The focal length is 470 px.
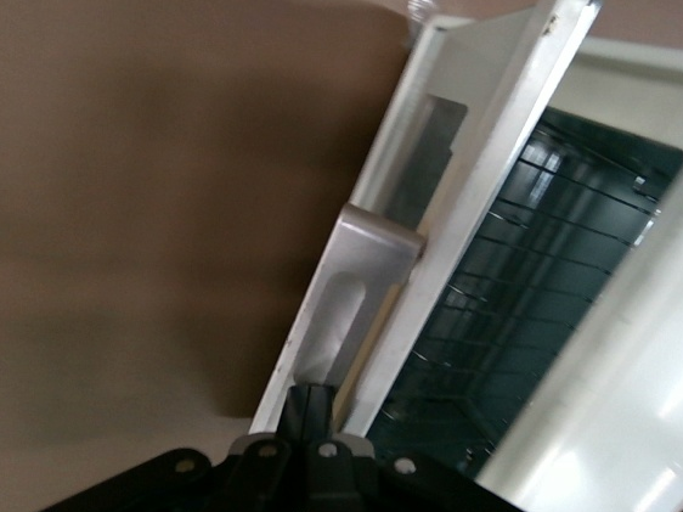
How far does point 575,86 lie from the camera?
17.4cm

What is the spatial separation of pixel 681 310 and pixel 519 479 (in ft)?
0.264

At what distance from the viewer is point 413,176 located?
0.818ft

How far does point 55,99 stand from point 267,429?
0.613ft

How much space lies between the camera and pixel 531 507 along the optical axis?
0.595 feet

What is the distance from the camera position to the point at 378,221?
13.6cm

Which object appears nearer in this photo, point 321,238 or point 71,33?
point 71,33

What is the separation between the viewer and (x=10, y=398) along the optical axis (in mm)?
292

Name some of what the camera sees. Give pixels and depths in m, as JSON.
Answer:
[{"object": "silver bar handle", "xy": [357, 274], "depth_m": 0.140}]

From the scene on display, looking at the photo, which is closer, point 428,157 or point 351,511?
point 351,511

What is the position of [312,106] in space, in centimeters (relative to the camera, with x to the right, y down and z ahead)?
(-1.7, -9.1, 28.1)

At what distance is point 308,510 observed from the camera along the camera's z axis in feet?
0.268

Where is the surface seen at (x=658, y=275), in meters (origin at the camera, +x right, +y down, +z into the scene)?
(0.097, 0.006, 0.141)

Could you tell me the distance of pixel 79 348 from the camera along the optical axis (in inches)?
11.63

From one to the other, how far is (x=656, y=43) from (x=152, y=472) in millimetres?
472

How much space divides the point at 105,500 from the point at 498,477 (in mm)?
137

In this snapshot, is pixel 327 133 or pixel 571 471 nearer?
pixel 571 471

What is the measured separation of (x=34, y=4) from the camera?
20.3 cm
